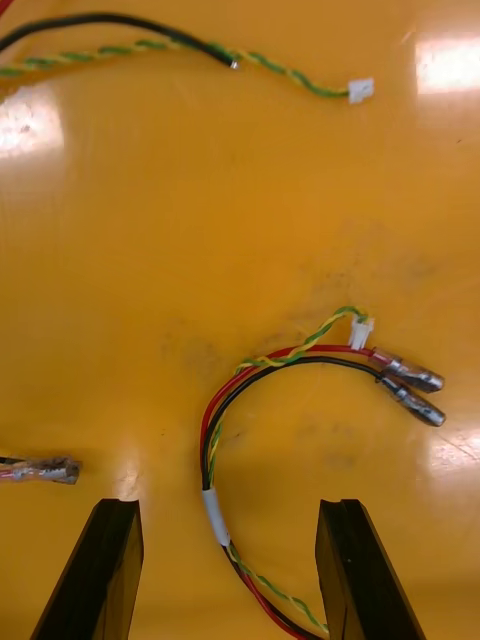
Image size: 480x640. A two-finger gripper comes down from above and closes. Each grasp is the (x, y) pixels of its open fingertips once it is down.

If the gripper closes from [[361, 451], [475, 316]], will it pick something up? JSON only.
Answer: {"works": true}

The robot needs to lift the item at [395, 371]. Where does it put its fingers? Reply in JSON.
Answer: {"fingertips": [[374, 449], [457, 322]]}

